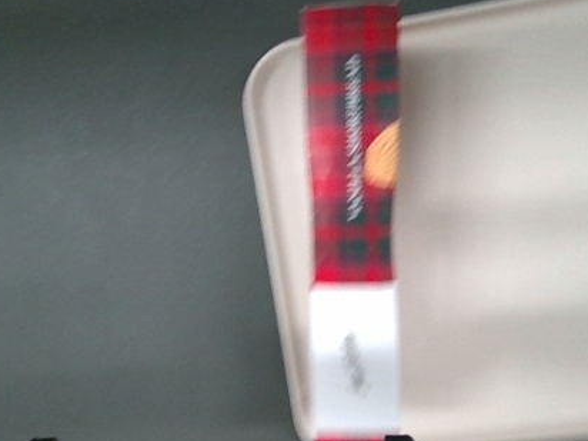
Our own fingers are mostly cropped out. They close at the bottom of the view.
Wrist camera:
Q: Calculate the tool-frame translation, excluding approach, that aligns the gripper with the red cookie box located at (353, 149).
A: The alignment correction needed for the red cookie box located at (353, 149) in the gripper's frame is 5.5 cm to the right and 8.8 cm up.
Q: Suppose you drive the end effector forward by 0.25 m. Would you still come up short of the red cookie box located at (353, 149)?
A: no
